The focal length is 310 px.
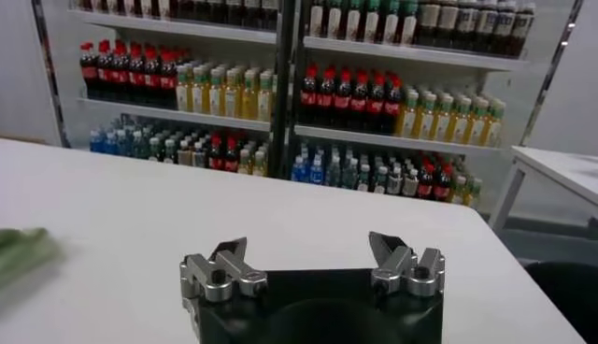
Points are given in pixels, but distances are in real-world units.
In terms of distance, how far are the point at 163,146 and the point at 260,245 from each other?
1.21m

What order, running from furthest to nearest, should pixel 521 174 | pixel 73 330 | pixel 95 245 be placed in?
pixel 521 174
pixel 95 245
pixel 73 330

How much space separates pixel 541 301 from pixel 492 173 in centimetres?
129.5

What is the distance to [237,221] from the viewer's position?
0.51 m

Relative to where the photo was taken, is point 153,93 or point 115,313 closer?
point 115,313

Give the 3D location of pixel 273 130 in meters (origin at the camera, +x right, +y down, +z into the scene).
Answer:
(-0.118, -0.183, 1.257)

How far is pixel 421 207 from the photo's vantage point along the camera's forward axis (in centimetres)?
61.8

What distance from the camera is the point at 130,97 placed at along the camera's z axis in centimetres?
138.2

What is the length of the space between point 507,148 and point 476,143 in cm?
11.5

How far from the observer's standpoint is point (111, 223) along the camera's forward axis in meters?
0.47

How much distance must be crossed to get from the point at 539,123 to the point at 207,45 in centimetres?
188.9

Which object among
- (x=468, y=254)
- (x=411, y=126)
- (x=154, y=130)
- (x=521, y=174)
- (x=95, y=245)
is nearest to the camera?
(x=95, y=245)

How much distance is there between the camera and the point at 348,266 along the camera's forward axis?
437 mm

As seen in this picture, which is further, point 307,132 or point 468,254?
point 307,132

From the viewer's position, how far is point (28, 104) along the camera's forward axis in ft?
6.87

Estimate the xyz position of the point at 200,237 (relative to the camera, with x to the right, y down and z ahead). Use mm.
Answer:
(-151, 92, 458)

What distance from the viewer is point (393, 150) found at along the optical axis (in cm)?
157.9

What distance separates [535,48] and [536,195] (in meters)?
1.29

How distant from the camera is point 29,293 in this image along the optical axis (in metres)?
0.34

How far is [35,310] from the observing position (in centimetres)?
32.0

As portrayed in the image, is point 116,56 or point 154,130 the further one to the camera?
point 154,130

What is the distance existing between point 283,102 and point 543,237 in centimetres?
211.1

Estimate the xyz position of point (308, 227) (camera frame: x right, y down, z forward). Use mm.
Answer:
(11, 86, 513)
